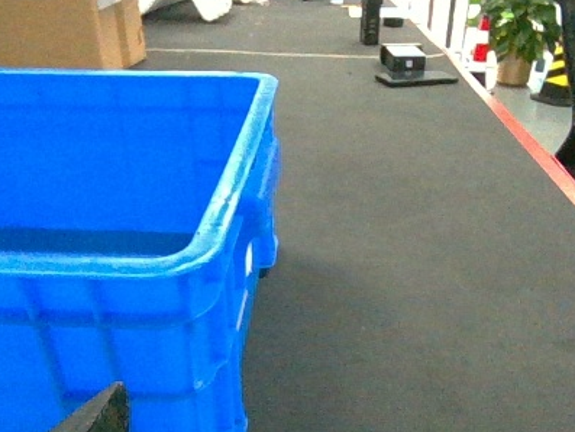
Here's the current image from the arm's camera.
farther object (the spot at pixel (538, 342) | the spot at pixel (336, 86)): The spot at pixel (336, 86)
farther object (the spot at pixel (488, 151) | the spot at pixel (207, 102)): The spot at pixel (488, 151)
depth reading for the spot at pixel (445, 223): 660 mm
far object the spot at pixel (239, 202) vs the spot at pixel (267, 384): The spot at pixel (267, 384)
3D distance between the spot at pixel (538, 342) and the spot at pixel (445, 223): 224 mm
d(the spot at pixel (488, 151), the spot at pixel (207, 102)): 518 mm
